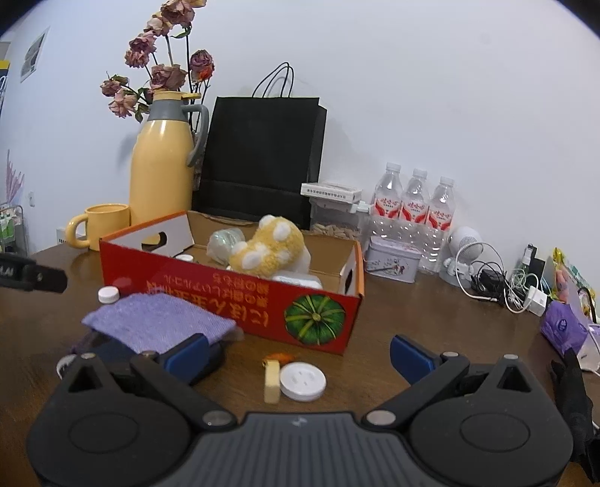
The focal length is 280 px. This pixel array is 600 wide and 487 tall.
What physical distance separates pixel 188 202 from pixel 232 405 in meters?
0.446

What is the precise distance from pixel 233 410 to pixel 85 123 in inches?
47.45

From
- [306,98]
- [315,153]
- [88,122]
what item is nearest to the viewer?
[306,98]

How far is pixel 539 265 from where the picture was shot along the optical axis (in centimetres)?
48.8

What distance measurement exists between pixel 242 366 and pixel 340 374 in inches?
3.60

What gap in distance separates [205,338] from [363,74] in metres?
0.659

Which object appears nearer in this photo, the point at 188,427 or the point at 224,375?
the point at 188,427

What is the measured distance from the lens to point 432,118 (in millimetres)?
517

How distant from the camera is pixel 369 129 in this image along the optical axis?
1.851ft

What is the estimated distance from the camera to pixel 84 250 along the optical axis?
0.421m

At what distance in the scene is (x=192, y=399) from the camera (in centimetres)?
6.2

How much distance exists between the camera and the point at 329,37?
0.501m

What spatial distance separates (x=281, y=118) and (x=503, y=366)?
1.830 ft

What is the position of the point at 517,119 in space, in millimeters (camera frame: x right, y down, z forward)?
(530, -369, 448)

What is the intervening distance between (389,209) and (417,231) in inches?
3.10

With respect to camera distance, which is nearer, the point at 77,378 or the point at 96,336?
the point at 77,378

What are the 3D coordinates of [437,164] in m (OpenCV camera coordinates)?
(0.313, -0.243, 0.549)

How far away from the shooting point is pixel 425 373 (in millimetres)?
98

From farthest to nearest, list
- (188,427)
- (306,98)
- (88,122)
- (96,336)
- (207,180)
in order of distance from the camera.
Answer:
(88,122), (207,180), (306,98), (96,336), (188,427)

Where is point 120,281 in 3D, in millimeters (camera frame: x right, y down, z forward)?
(-225, 14, 299)

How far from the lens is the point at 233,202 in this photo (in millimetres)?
581

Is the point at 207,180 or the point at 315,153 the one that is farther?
the point at 207,180

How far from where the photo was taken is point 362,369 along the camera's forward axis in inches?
10.20
